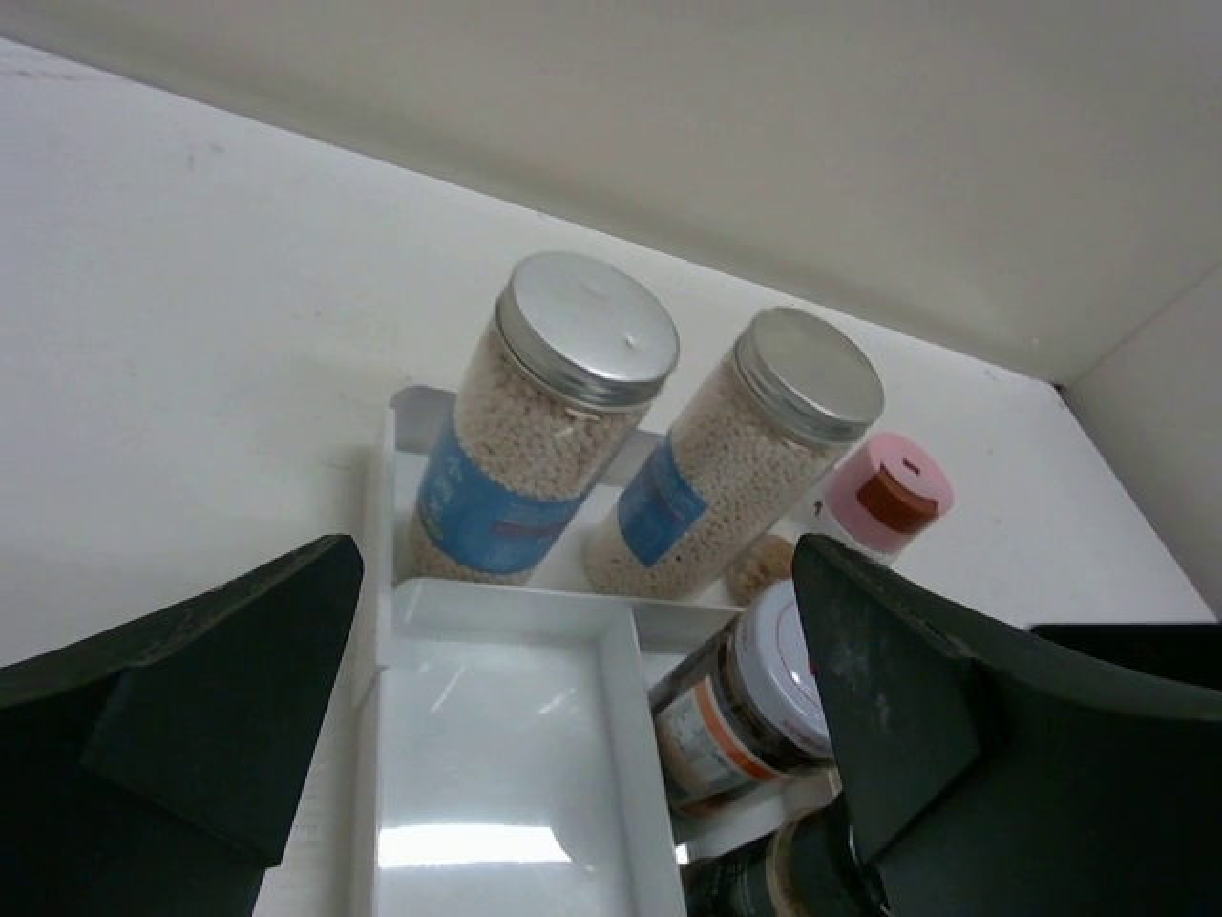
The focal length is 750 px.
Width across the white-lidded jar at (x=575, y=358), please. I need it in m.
0.054
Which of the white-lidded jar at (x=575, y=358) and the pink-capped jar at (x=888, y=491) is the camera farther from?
pink-capped jar
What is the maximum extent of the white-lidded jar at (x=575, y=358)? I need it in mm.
127
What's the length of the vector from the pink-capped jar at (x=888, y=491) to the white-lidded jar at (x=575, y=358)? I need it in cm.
17.4
